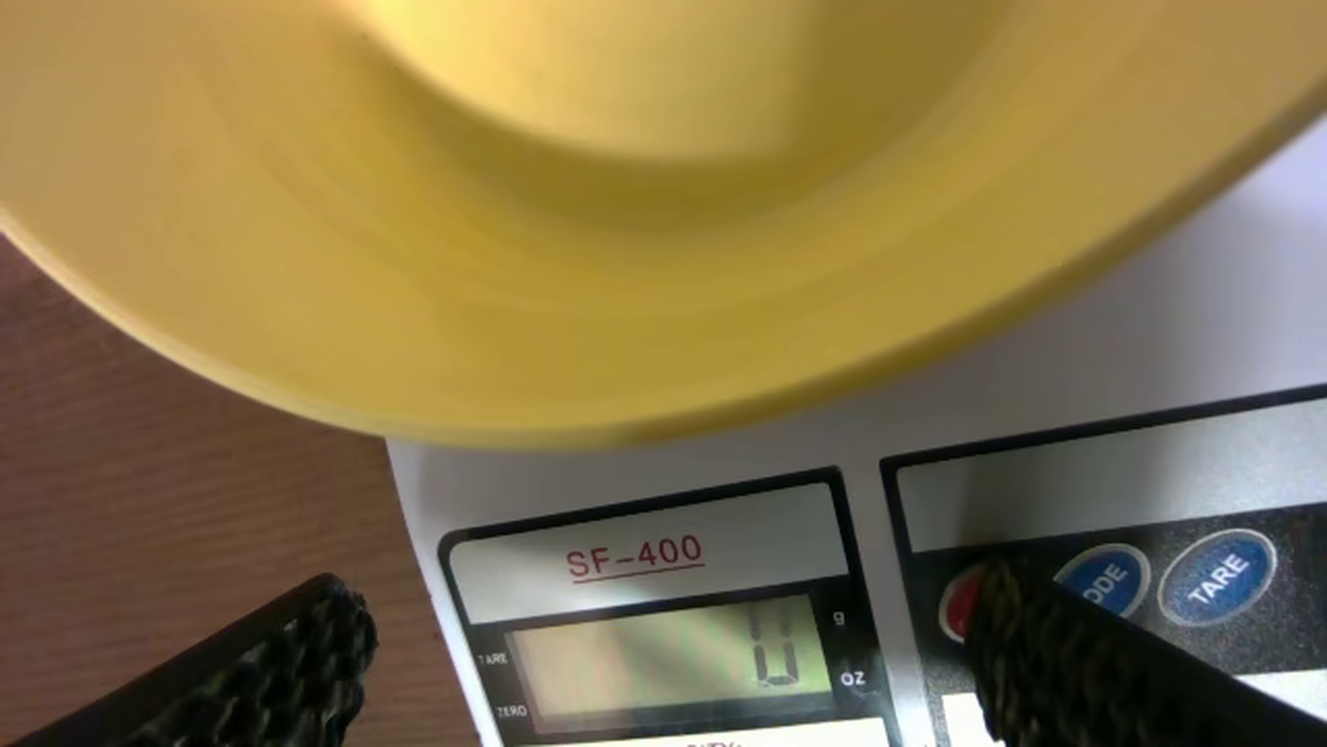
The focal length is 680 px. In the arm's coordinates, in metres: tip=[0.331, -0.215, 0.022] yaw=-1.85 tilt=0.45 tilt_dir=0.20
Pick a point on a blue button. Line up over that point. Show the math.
Blue button: pixel (1218, 575)
Going straight down, the gripper lands at: (677, 586)
Error right in the image: about 0.073 m
Error up in the image: about 0.008 m
Image right, in the arm's axes = (cos(yaw), sin(yaw)) = (cos(-1.85), sin(-1.85)) = (-0.276, -0.961)
Image up, in the arm's axes = (-sin(yaw), cos(yaw)) = (0.961, -0.276)
Move = error right * image right + error up * image up = 0.073 * (-0.276, -0.961) + 0.008 * (0.961, -0.276) = (-0.012, -0.072) m
Target = tip + move = (0.331, -0.215) + (-0.012, -0.072) = (0.319, -0.287) m
Distance to move = sqrt((-0.012)^2 + (-0.072)^2) = 0.073 m
Lined up to begin with (within 0.02 m)? 0.073 >= 0.02, so no
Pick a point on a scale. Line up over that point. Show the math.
Scale: pixel (620, 467)
Going straight down, the gripper lands at: (677, 586)
Error right in the image: about -0.009 m
Error up in the image: about 0.018 m
Image right, in the arm's axes = (cos(yaw), sin(yaw)) = (cos(-1.85), sin(-1.85)) = (-0.276, -0.961)
Image up, in the arm's axes = (-sin(yaw), cos(yaw)) = (0.961, -0.276)
Move = error right * image right + error up * image up = -0.009 * (-0.276, -0.961) + 0.018 * (0.961, -0.276) = (0.020, 0.004) m
Target = tip + move = (0.331, -0.215) + (0.020, 0.004) = (0.351, -0.211) m
Distance to move = sqrt(0.020^2 + 0.004^2) = 0.02040 m
Lined up to begin with (within 0.02 m)? 0.02040 >= 0.02, so no
